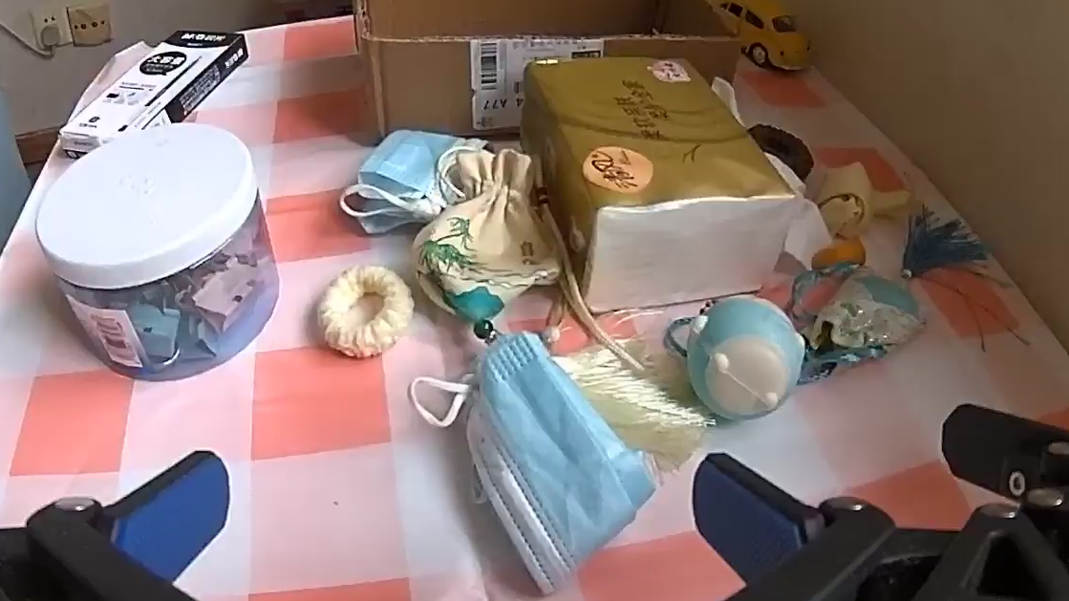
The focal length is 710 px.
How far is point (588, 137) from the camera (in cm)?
30.5
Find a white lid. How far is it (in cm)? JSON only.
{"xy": [160, 251], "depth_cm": 24.6}
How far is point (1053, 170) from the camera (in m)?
0.29
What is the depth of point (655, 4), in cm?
48.8
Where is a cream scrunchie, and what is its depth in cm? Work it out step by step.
Location: (366, 311)
Edges: (327, 348), (399, 276)
Apparent span = sqrt((399 - 327)**2 + (348 - 276)**2) = 102 px
Real span ~ 4.4 cm
Depth = focal length * real span / apparent span = 710 * 4.4 / 102 = 30.6 cm
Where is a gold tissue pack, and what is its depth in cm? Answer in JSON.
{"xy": [652, 184], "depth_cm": 28.1}
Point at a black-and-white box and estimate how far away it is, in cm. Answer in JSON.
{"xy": [160, 89], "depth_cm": 43.5}
